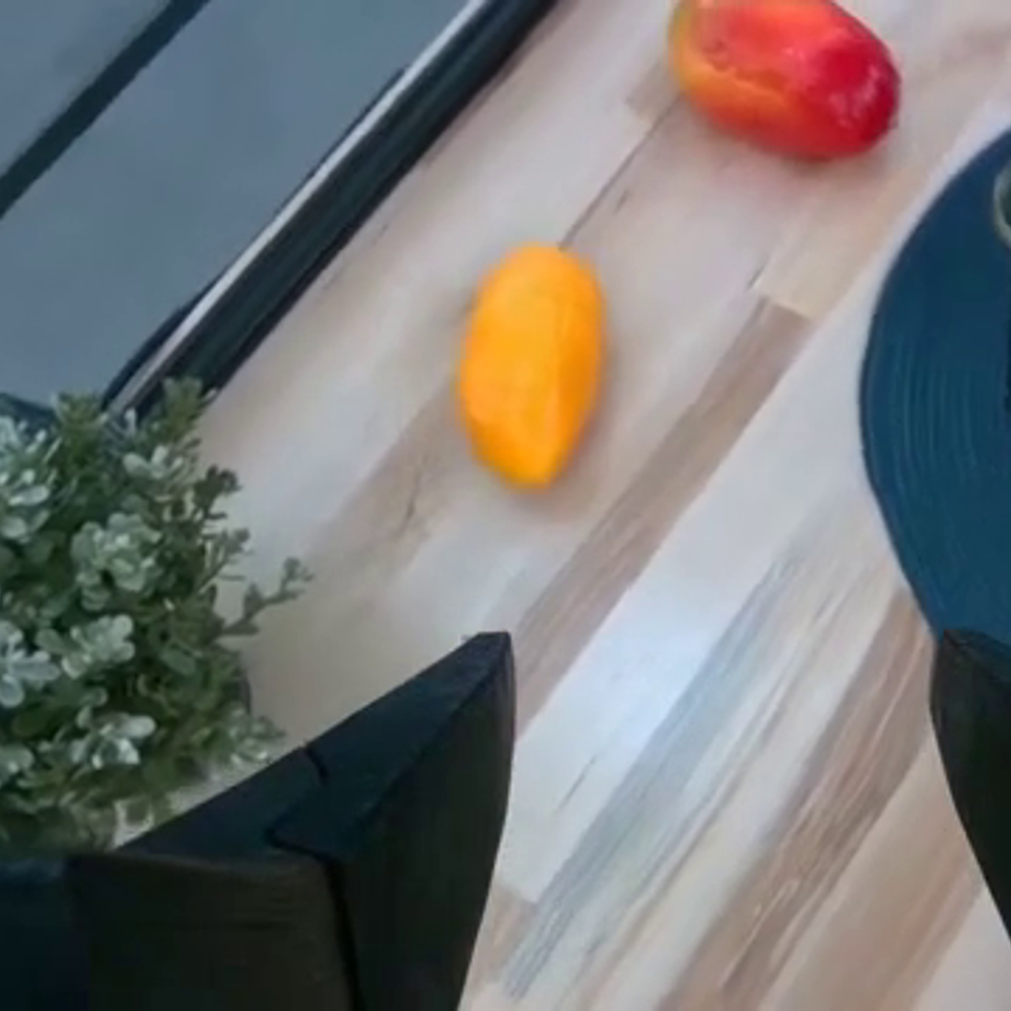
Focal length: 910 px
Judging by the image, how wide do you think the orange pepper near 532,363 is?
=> 5.8 centimeters
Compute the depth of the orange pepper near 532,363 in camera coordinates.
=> 37.2 centimeters
